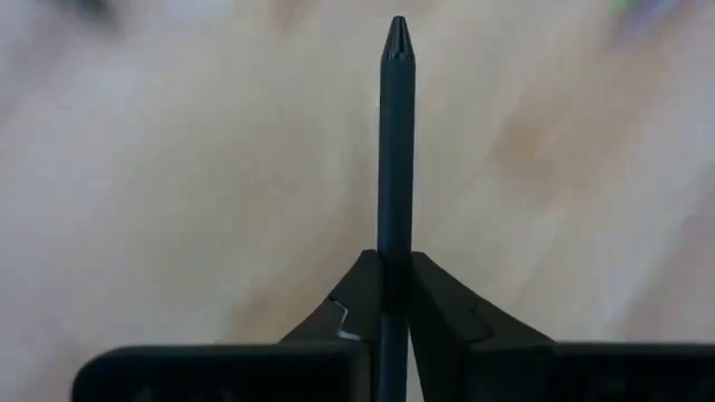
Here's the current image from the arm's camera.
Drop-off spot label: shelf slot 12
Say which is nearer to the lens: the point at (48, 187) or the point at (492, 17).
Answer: When the point at (48, 187) and the point at (492, 17) are compared by distance to the camera, the closer is the point at (48, 187).
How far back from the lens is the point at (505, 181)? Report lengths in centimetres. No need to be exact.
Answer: The point at (505, 181) appears at a camera distance of 15 cm.
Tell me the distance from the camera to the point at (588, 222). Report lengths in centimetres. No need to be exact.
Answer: From the viewpoint of this photo, the point at (588, 222) is 16 cm away.
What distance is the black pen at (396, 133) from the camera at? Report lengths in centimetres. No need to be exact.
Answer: The camera sees the black pen at (396, 133) at a depth of 10 cm.
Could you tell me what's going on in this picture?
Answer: A black gripper is holding a slim, dark, pen-like object upright between its two jaws. Behind it is a blurry, pale beige surface with uneven brownish patches. A few out-of-focus spots of color show near the top corners.
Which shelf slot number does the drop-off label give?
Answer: The label gives shelf slot 12.
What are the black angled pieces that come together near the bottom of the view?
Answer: They are the jaws of the gripper.
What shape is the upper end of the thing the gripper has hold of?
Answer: A tapered, cone-like tip
